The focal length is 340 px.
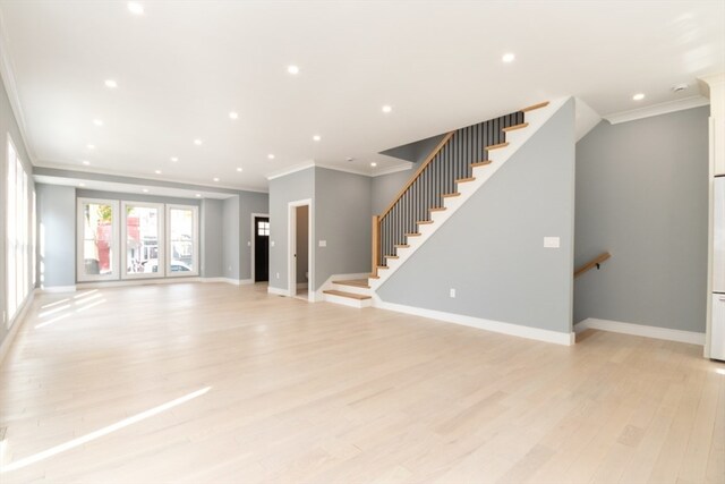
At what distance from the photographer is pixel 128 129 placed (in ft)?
17.3

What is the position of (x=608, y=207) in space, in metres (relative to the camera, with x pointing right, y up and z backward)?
(3.47, 0.48, -4.73)

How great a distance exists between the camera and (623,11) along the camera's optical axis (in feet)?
8.50

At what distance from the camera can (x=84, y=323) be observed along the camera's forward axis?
508 cm

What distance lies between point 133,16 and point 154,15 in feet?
0.59

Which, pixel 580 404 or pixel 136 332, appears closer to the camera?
pixel 580 404

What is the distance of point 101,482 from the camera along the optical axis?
5.47 feet

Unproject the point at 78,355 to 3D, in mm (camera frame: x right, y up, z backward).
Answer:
(-3065, -1224, -3629)

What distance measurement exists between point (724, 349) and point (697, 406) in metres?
1.48

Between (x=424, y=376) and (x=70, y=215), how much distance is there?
9.98m

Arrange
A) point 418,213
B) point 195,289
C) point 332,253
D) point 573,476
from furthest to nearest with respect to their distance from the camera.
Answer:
point 195,289, point 332,253, point 418,213, point 573,476

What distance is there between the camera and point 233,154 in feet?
22.1

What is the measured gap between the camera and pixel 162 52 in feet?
10.3

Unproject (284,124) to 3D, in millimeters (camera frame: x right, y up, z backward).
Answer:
(-1161, 1763, -5027)

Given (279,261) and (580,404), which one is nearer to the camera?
(580,404)

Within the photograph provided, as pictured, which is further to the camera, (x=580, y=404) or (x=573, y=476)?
(x=580, y=404)

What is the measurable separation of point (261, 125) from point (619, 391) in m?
5.25

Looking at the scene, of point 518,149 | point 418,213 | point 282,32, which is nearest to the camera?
point 282,32

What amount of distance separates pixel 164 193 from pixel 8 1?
824 centimetres

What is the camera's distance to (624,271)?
4613mm

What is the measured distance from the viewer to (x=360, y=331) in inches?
185

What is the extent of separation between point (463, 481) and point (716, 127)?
4.38 meters

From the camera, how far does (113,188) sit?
930 cm
